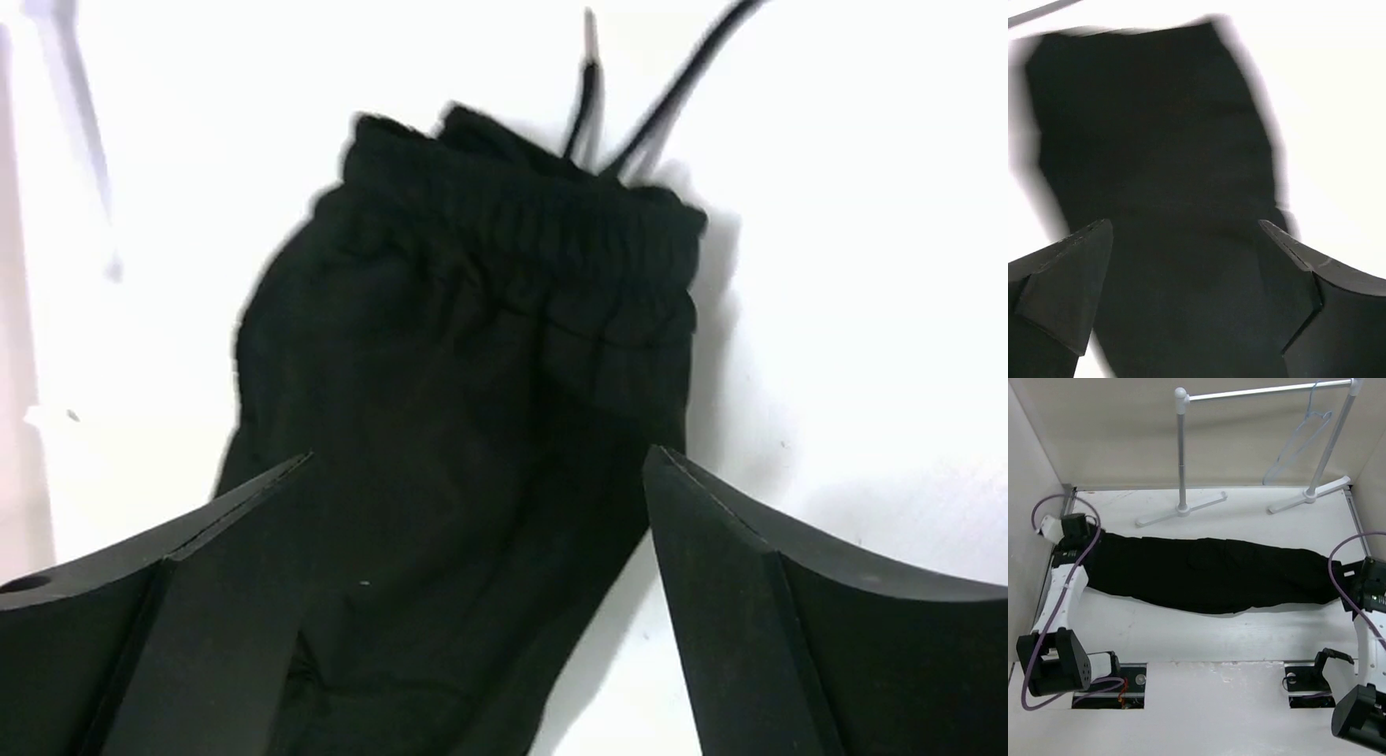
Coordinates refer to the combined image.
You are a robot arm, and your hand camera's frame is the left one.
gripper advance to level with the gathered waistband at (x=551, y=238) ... 4 in
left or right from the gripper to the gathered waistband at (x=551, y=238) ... Right
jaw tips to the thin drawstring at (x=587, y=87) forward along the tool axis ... 6 in
